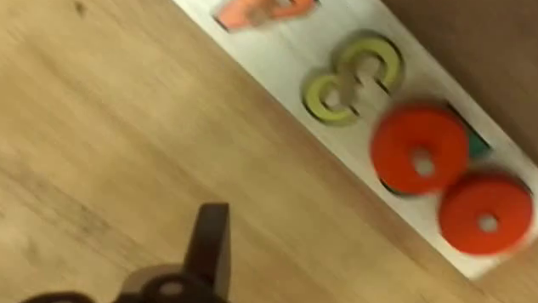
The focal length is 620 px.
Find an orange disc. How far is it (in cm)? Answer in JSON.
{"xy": [484, 214], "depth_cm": 24.3}
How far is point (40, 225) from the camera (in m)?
0.287
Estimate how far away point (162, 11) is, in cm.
24.2
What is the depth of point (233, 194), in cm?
27.3
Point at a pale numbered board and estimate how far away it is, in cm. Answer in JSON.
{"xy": [284, 48], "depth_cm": 24.2}
